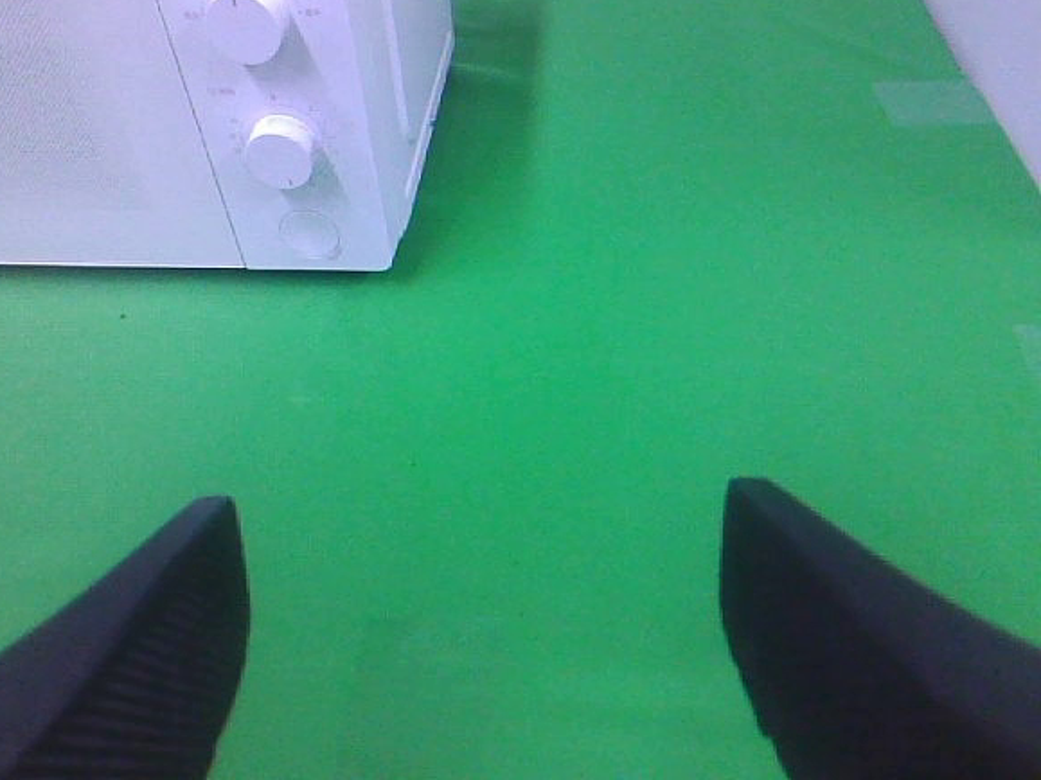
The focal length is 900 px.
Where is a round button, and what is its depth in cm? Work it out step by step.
Position in the image: (247, 11)
Edges: (208, 1), (284, 32)
Size in pixels = √((284 − 208)² + (32 − 1)²) = 82 px
Real size ≈ 3.6 cm
Distance from the camera = focal length × real size / size in pixels = 900 × 3.6 / 82 = 39.5 cm
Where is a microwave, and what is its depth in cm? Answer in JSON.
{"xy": [155, 92], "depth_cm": 46.9}
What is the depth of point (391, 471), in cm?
44.7
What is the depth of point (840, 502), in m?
0.429
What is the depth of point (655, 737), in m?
0.356
